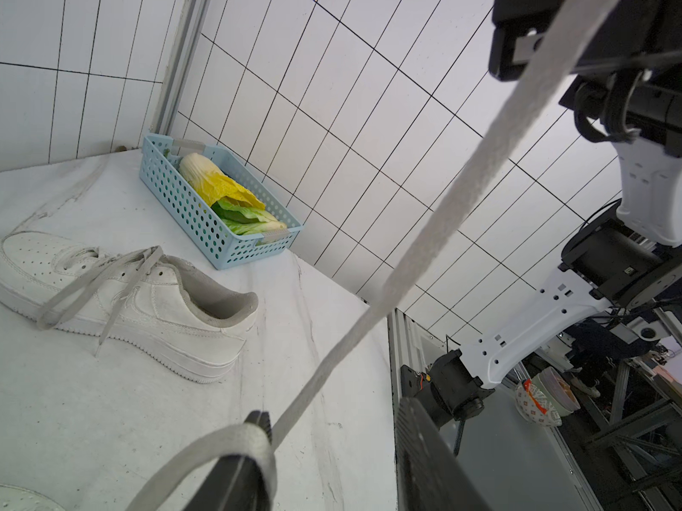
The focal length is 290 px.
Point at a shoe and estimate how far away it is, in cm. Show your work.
Pixel: (140, 297)
Edges: (103, 340), (134, 252)
Span in pixels = sqrt((134 - 103)^2 + (340 - 252)^2) = 93 px
Real span ≈ 9.3 cm
Distance = focal length * real span / span in pixels = 290 * 9.3 / 93 = 29.0 cm
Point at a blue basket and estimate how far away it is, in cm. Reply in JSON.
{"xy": [228, 249], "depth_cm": 46.9}
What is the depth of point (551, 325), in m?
0.39
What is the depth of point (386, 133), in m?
0.59
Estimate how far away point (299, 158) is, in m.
0.65
